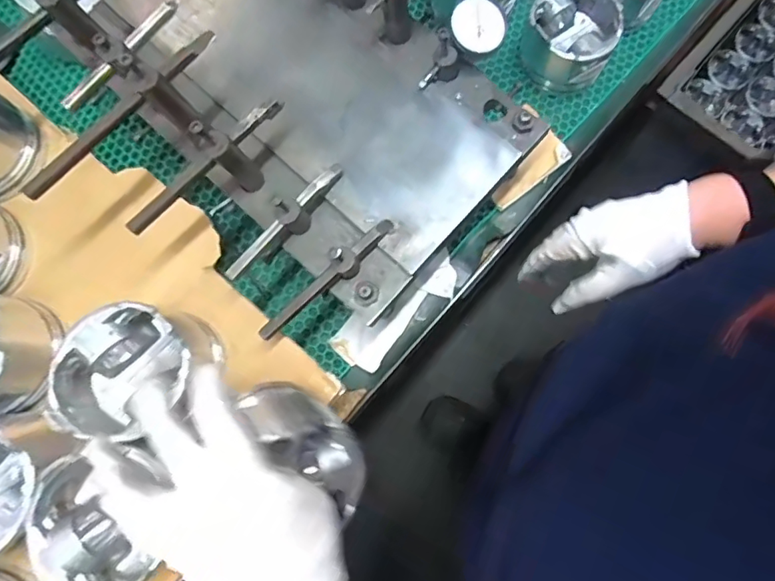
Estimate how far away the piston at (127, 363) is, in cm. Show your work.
Endpoints: (52, 363), (223, 363)
True size ≈ 13.8 cm
Size in the image = 223 − 52 = 171 px
Focal length ≈ 520 px
Distance = focal length × true size ÷ size in the image = 520 × 13.8 ÷ 171 = 42.0 cm
